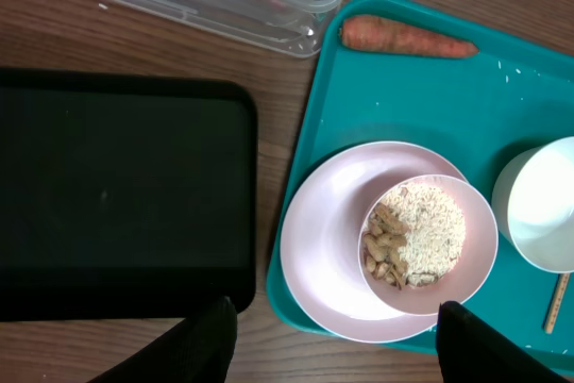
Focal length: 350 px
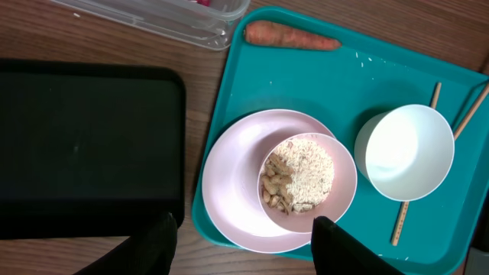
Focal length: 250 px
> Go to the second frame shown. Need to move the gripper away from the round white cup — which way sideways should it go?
left
